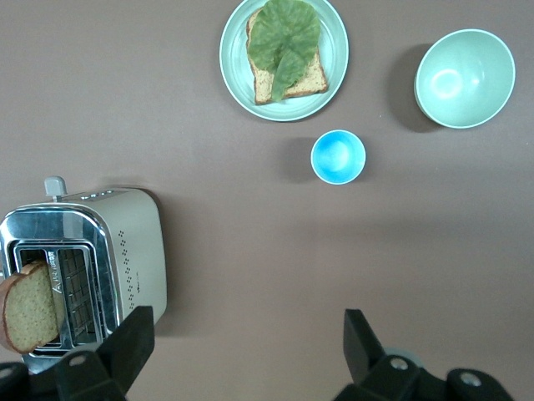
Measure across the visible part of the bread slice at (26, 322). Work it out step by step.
Real size ≈ 10.1 cm
Edges: (19, 273), (31, 350)
Size in pixels = sqrt((31 - 19)^2 + (350 - 273)^2) = 78 px
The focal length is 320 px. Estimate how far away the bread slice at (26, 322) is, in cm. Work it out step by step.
Depth = focal length * real size / size in pixels = 320 * 10.1 / 78 = 41.4 cm
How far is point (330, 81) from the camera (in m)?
0.510
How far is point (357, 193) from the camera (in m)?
0.548
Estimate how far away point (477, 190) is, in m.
0.533
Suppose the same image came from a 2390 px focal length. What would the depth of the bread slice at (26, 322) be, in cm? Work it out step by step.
Depth = focal length * real size / size in pixels = 2390 * 10.1 / 78 = 309.5 cm
